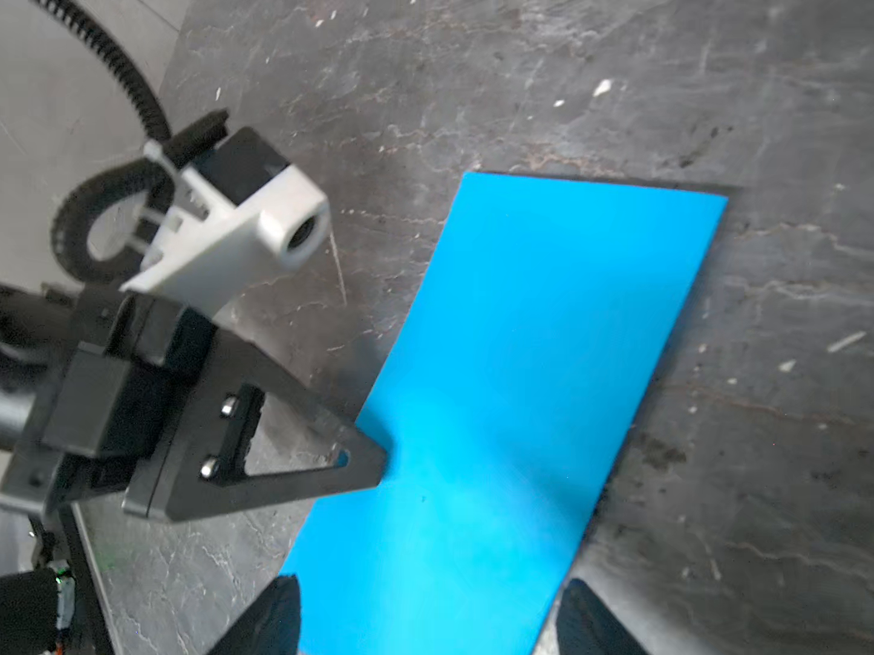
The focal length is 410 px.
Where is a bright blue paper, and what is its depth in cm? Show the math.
Pixel: (431, 563)
Edges: (379, 378), (605, 480)
Span in the image = sqrt((605 - 379)^2 + (480 - 378)^2) = 248 px
Real span ≈ 10.2 cm
Distance = focal length * real span / span in the image = 410 * 10.2 / 248 = 16.9 cm
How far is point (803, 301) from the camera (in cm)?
11.2
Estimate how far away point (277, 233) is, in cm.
16.6
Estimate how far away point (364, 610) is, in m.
0.173
